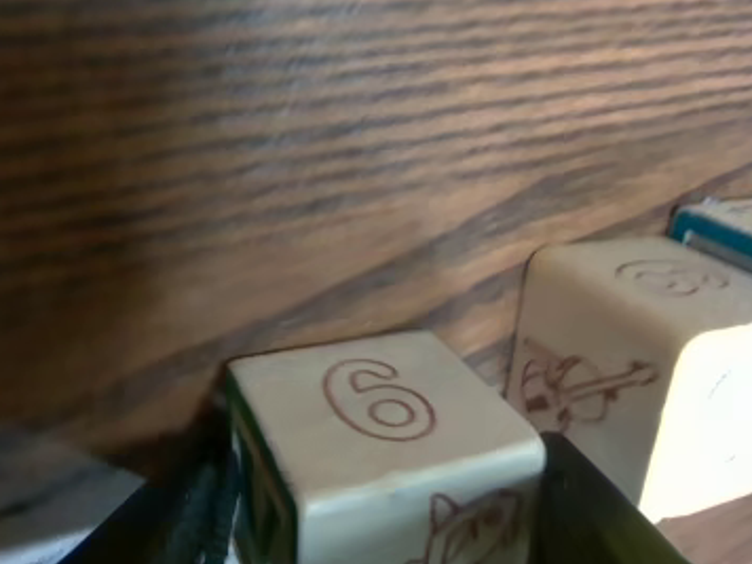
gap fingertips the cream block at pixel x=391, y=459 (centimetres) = 2.3
